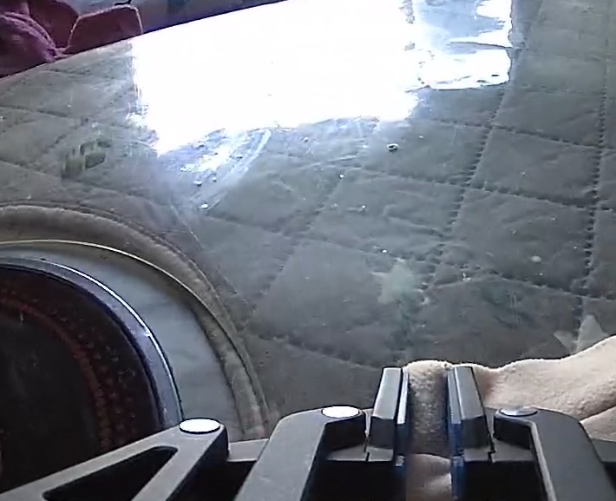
depth from camera for the pink cloth at pixel (x=33, y=24)
Judging by eye, the pink cloth at pixel (x=33, y=24) is 120.9 centimetres from the camera.

Pick the nearer of the point at (x=434, y=77) and the point at (x=312, y=174).
Between the point at (x=312, y=174) and the point at (x=434, y=77), the nearer to the camera turns out to be the point at (x=312, y=174).

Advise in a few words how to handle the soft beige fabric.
Pinch a fold gently and lift slowly.

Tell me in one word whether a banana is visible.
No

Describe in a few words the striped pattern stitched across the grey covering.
It's a diamond pattern, not stripes.

